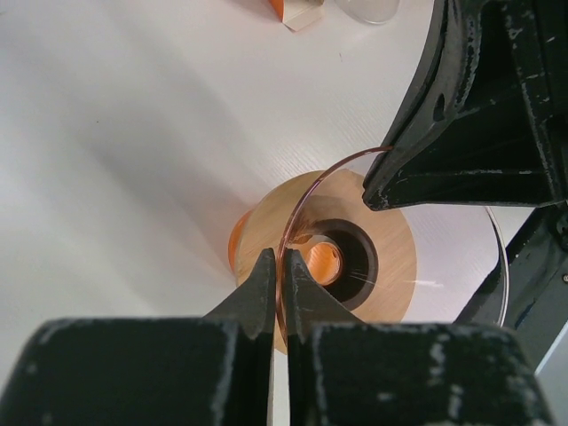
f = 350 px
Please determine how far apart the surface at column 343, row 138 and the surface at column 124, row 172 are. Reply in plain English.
Best guess: 8.9 inches.
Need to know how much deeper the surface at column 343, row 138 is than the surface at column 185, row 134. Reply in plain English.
Something like 2.0 inches.
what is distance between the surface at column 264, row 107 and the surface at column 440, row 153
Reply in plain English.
Close to 9.9 inches.
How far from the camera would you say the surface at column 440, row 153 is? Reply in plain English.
I'd estimate 5.3 inches.
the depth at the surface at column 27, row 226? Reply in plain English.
11.3 inches.
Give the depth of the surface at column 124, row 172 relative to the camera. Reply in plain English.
Roughly 12.3 inches from the viewpoint.
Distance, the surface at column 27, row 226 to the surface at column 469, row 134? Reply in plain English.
Roughly 13.1 inches in a straight line.
